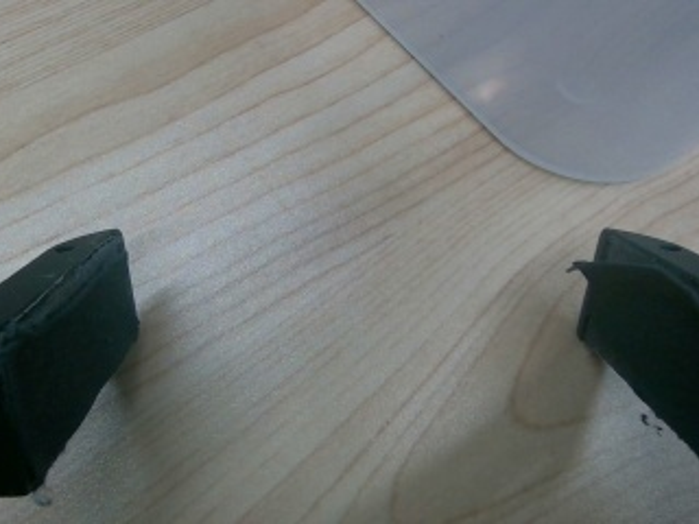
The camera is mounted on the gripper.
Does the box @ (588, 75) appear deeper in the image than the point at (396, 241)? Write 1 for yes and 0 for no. 1
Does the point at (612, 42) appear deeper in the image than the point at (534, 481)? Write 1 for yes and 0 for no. 1
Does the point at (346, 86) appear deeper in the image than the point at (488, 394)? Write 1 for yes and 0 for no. 1
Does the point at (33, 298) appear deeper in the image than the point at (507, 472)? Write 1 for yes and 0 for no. 0
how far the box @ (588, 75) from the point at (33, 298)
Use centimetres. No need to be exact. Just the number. 13
